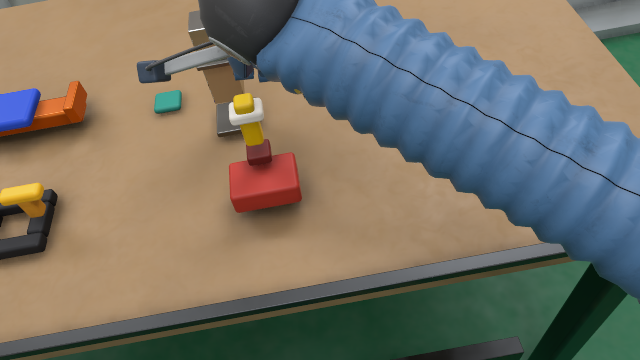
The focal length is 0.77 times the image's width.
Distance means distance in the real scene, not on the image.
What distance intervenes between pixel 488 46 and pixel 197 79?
557 mm

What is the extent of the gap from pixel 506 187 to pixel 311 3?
0.573ft

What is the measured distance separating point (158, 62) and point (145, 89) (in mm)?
604

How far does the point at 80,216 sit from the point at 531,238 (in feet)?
2.211

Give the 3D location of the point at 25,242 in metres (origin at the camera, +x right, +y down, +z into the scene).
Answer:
(-0.436, 0.093, 0.733)

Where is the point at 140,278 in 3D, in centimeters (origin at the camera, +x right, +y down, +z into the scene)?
(-25.4, 13.9, 69.9)

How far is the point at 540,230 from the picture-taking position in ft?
0.997

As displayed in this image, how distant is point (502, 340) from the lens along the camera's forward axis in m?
1.179

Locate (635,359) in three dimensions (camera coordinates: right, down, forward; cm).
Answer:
(82.1, 46.7, 128.8)

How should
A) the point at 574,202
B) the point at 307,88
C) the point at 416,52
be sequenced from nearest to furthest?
1. the point at 574,202
2. the point at 416,52
3. the point at 307,88

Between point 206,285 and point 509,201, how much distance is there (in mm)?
484

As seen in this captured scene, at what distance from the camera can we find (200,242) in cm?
72.5

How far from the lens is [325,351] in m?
1.390

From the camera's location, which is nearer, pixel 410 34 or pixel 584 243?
pixel 584 243

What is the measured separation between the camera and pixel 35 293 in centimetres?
70.2

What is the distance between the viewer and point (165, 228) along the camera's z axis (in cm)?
74.8

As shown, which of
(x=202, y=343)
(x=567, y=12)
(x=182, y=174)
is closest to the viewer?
(x=182, y=174)

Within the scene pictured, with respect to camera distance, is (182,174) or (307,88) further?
(182,174)

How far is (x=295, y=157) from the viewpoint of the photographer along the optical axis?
80.7cm

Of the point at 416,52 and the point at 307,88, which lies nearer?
the point at 416,52

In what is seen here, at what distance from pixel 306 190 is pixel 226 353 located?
849mm

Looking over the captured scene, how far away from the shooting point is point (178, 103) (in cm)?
90.3

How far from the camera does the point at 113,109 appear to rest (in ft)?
3.059
